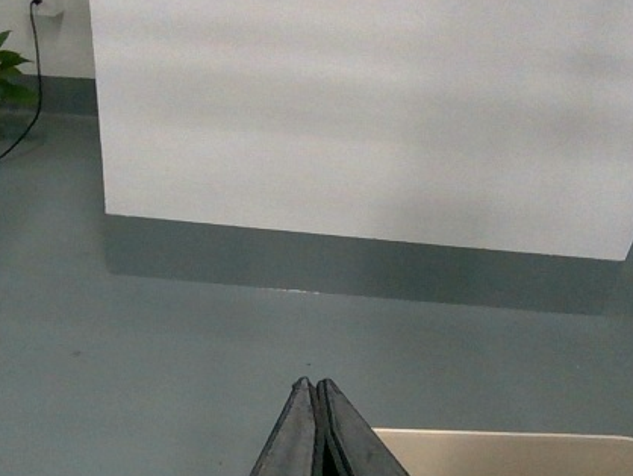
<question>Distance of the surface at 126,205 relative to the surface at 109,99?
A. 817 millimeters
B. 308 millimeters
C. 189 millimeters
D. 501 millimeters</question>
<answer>C.</answer>
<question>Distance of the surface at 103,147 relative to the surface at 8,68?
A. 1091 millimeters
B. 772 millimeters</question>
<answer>B.</answer>
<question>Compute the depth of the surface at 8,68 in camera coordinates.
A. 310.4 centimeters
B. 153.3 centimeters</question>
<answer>B.</answer>
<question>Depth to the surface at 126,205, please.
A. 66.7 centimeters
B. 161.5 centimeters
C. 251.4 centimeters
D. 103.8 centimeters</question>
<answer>D.</answer>
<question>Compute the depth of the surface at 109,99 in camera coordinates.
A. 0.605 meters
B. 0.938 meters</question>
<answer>B.</answer>
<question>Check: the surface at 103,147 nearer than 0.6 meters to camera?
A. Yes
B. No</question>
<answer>B.</answer>
